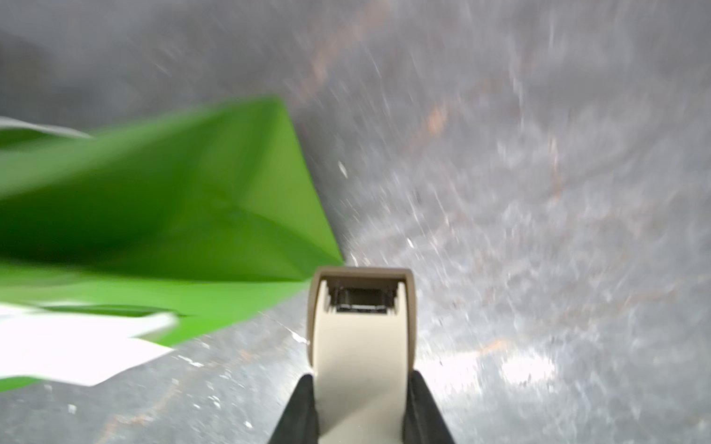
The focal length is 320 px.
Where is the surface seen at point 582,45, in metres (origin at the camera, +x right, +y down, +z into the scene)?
(0.159, -0.116, 0.215)

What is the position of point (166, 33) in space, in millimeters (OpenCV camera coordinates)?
(-196, -183, 321)

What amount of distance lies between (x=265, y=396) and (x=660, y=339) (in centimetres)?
31.9

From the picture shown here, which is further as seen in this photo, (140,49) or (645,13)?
(140,49)

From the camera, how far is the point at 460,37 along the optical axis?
0.238 metres

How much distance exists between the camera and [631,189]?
8.34 inches

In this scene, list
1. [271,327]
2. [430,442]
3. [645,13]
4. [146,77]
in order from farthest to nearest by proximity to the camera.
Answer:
1. [146,77]
2. [271,327]
3. [645,13]
4. [430,442]

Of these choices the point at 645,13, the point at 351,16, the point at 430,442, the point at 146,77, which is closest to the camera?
the point at 430,442

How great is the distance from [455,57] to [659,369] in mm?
248

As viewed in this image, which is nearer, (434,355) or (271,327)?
(434,355)

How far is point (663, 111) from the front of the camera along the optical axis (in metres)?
0.204

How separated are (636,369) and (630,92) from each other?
176 mm

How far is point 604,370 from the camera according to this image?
224 millimetres

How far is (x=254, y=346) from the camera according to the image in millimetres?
310

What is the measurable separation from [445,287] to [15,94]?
0.562 metres

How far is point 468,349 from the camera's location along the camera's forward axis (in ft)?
0.824

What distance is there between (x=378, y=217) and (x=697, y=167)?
21.4 cm

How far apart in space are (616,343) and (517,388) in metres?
0.074

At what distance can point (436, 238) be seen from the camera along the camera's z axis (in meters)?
0.253

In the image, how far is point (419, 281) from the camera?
0.259 metres

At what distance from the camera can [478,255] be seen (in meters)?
0.244

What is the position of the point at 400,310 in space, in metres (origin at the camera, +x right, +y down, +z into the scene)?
(0.010, 0.019, 0.074)

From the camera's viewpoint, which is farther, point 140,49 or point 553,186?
point 140,49
